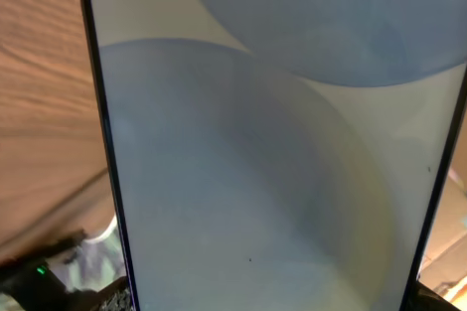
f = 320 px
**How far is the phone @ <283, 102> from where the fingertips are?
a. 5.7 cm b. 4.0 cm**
a

